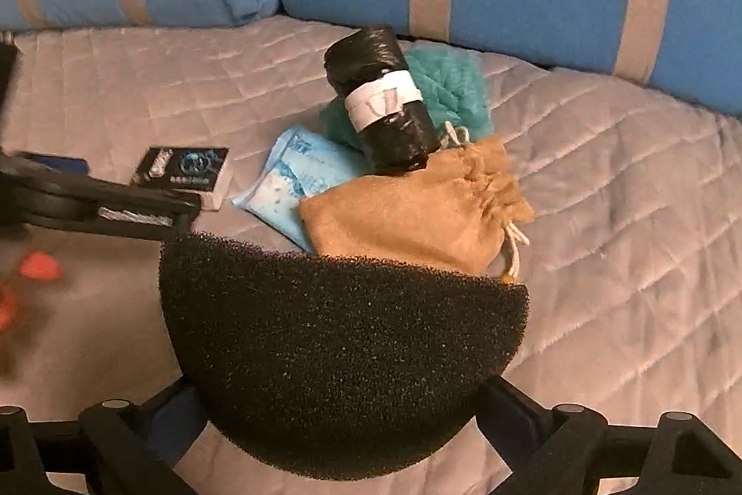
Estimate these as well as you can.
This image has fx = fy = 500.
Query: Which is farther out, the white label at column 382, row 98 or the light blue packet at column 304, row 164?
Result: the light blue packet
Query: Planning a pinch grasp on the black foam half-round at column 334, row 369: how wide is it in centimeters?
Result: 8.4 cm
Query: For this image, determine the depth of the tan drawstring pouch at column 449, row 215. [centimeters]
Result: 28.0 cm
